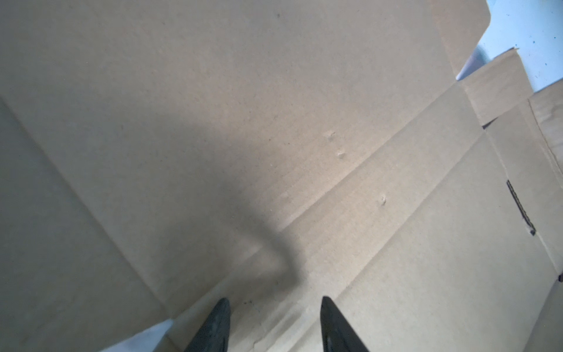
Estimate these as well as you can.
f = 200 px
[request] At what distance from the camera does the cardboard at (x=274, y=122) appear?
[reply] 112 millimeters
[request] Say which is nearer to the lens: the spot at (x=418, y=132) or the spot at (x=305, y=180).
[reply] The spot at (x=305, y=180)
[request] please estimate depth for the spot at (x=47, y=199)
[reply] 77 millimeters
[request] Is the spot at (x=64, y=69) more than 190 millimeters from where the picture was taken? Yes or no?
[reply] No
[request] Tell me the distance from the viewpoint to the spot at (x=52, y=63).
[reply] 80 millimeters
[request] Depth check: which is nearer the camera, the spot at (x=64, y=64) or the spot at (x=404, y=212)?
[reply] The spot at (x=64, y=64)
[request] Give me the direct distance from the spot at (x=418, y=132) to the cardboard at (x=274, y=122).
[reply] 122 millimeters
